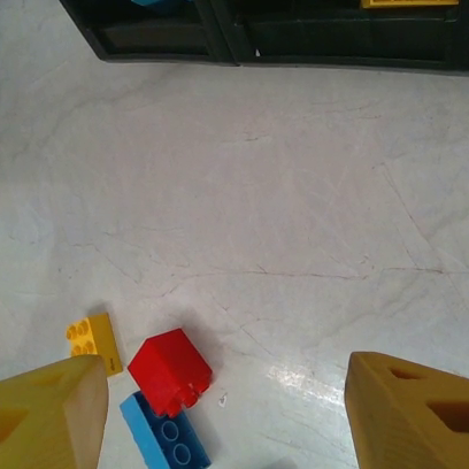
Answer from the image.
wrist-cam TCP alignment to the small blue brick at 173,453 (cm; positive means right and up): (-3, -20)
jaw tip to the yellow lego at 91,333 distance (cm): 28
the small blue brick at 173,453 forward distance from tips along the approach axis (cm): 12
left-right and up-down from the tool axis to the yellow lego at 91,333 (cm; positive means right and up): (-10, -17)
